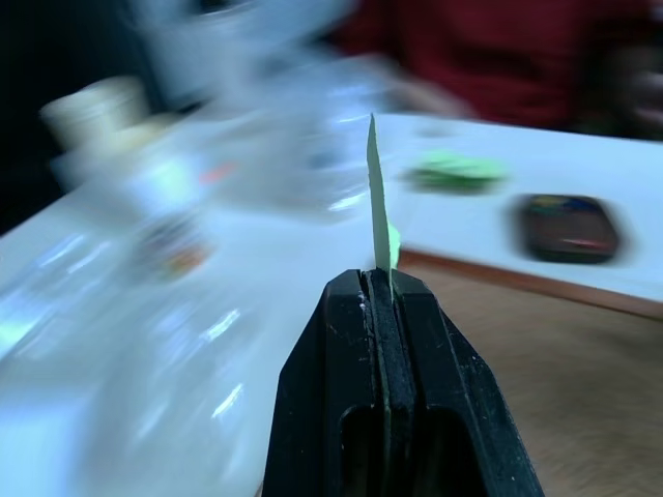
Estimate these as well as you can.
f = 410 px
estimated 3D distance, point (383, 363) to point (422, 185) = 39.9 centimetres
closest to lens, point (456, 382) or point (582, 239) = point (456, 382)
point (394, 377) distance from viewpoint = 6.2 centimetres
point (170, 223) observed depth = 36.8 centimetres
